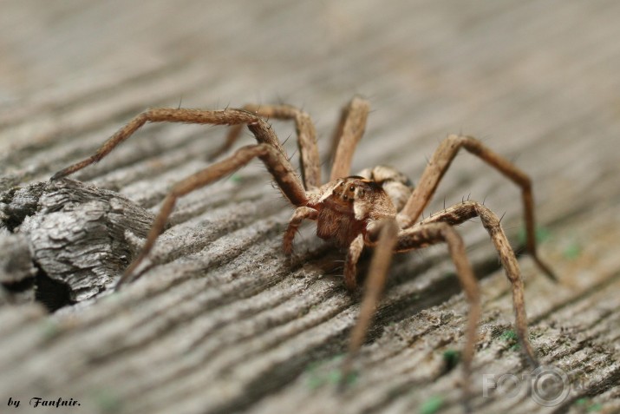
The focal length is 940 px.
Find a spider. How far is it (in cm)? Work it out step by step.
Pixel: (353, 204)
Edges: (127, 124), (554, 277)
Span in pixels = sqrt((554 - 127)**2 + (277 - 124)**2) = 454 px
Real span ~ 2.6 cm
Depth = focal length * real span / span in pixels = 940 * 2.6 / 454 = 5.4 cm
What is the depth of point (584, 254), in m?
0.055
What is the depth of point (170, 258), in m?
0.044
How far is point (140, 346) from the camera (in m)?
0.039
